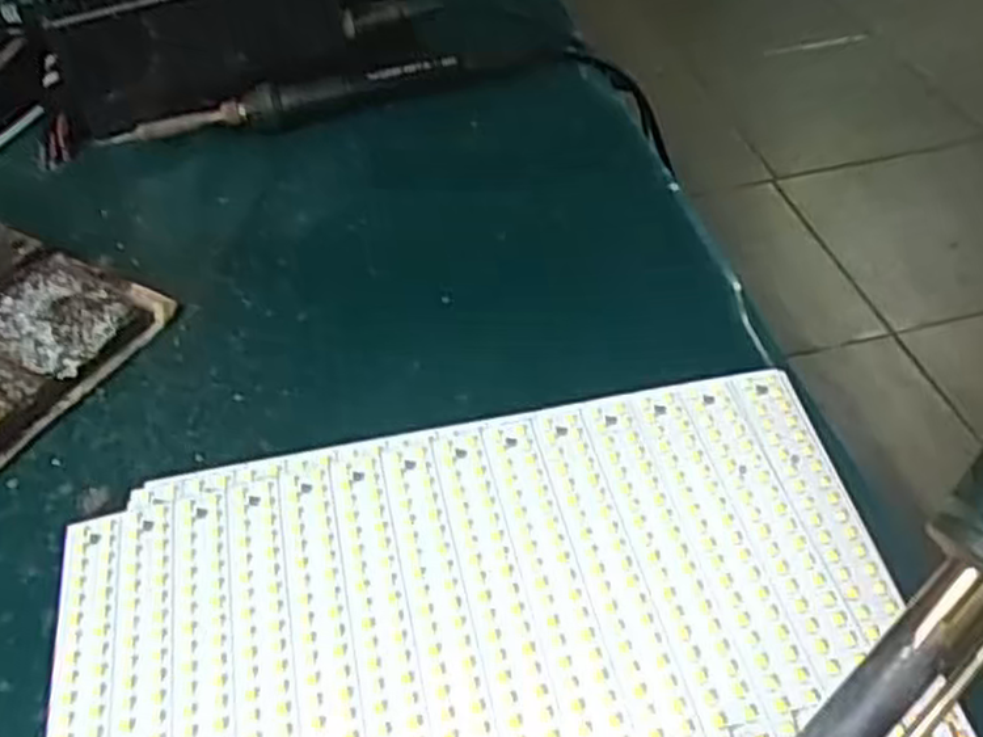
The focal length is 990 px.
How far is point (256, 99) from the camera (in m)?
0.514
